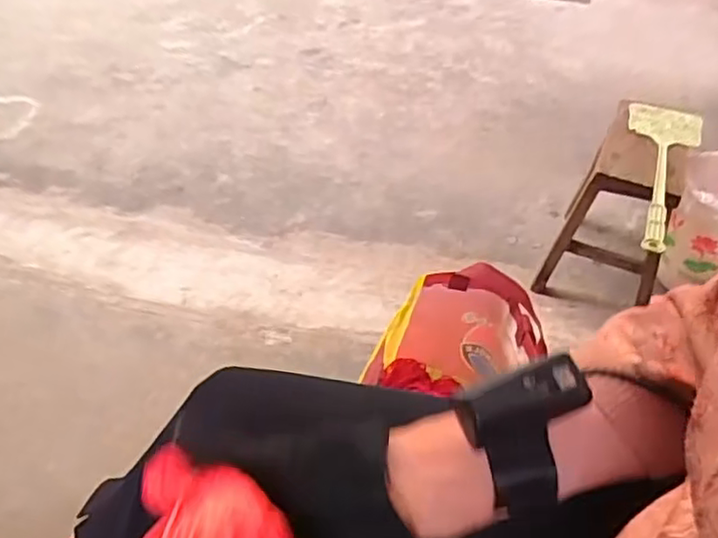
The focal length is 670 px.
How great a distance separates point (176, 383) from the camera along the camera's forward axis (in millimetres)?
1094

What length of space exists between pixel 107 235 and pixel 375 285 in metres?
0.569

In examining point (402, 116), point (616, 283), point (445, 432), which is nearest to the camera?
point (445, 432)

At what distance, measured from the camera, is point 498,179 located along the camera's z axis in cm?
157.6

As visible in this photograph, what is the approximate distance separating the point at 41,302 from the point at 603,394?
3.561ft

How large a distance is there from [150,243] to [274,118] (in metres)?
0.559

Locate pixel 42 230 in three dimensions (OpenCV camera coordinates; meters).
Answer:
(-0.656, -0.079, 1.393)

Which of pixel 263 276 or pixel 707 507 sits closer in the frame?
pixel 707 507

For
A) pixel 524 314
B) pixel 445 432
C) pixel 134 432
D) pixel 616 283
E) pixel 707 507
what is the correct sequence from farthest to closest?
pixel 616 283, pixel 134 432, pixel 524 314, pixel 445 432, pixel 707 507

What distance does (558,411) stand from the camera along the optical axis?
35.4 cm

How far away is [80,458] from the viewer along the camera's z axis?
0.973 metres

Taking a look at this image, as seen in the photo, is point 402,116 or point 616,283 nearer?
point 616,283

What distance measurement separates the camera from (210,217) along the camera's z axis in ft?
4.787

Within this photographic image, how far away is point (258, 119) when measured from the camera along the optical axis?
5.723ft

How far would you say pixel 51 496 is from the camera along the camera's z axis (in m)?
0.915

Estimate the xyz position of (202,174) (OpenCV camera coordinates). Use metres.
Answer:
(-0.362, -0.218, 1.564)

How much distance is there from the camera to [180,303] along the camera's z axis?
1.212 metres

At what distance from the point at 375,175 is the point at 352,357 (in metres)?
0.566

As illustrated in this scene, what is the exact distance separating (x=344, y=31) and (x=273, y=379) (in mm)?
1767

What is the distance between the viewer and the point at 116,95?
73.48 inches

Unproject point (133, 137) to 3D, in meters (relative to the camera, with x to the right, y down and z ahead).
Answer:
(-0.558, -0.325, 1.668)

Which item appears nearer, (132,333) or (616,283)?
(132,333)

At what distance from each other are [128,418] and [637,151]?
939 millimetres
